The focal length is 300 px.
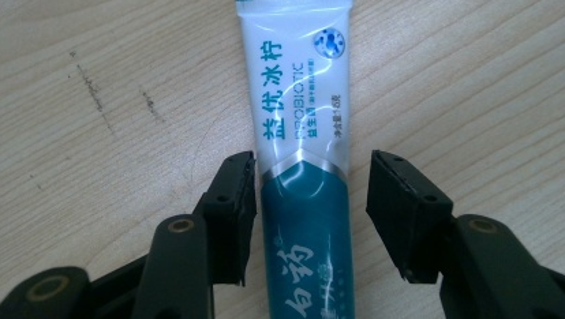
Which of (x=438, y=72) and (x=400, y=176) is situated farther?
(x=438, y=72)

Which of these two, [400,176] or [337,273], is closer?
[400,176]

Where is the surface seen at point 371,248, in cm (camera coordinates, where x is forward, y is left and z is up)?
(12.5, -3.8, -3.8)

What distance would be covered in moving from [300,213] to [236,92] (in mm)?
59

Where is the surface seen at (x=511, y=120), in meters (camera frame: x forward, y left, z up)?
(0.121, -0.094, 0.016)

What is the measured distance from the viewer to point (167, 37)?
12.8 centimetres

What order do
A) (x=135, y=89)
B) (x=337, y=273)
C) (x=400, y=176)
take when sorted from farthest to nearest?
1. (x=135, y=89)
2. (x=337, y=273)
3. (x=400, y=176)

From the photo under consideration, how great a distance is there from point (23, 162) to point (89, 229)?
0.140 ft

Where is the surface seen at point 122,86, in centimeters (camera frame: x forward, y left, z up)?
(12.9, 7.1, 3.2)

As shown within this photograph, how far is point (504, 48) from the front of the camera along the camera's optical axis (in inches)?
4.76

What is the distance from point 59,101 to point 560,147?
21.4cm

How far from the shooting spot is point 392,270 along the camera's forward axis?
125mm

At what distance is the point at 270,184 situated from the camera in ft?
0.35

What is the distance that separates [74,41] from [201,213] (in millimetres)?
113

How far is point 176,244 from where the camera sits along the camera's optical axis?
0.06 meters

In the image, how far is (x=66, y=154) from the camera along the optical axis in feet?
0.43

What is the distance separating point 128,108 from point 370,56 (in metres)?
0.11

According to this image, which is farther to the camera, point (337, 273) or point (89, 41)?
point (89, 41)

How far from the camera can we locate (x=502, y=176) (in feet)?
0.40

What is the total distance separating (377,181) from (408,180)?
0.01 meters

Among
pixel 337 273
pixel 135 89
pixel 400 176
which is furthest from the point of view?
pixel 135 89

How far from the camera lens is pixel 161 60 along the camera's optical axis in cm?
12.8

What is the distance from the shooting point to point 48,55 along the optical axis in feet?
0.43
